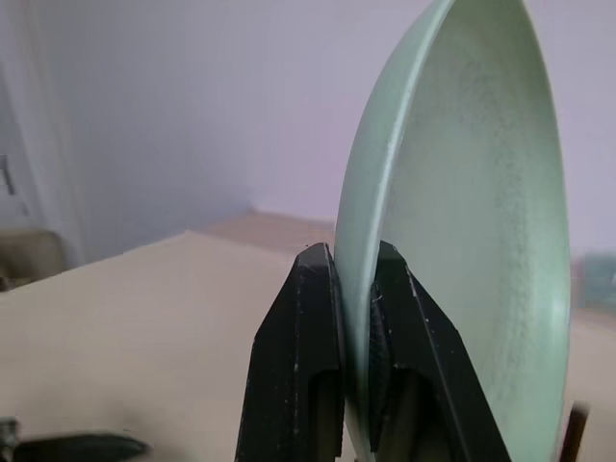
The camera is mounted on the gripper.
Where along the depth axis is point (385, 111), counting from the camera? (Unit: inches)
I'd estimate 2.9 in.
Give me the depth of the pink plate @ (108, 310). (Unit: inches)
I can't spot any pink plate.
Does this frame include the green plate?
Yes
